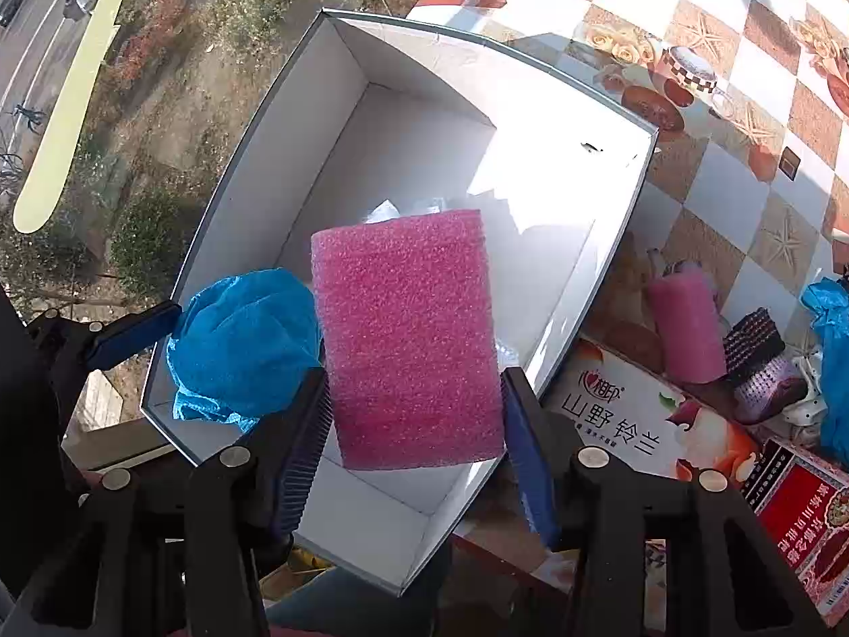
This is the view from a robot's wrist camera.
Suppose the picture is reflected across a vertical line. Would the pink foam roll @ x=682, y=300 then sit to the left or right of the pink foam block @ x=401, y=291?
=> left
With depth measured from the camera, does `depth(the pink foam roll) < depth(the pink foam block @ x=401, y=291)` hold?
=> no
Which direction, as seen by the camera, would carry the pink foam roll away from the pink foam block @ x=401, y=291 rather than toward it: left or right?
=> right
If a depth cutoff kept only the closer of the pink foam block @ x=401, y=291 and the pink foam roll, would the pink foam block @ x=401, y=291 be cut out?
=> no
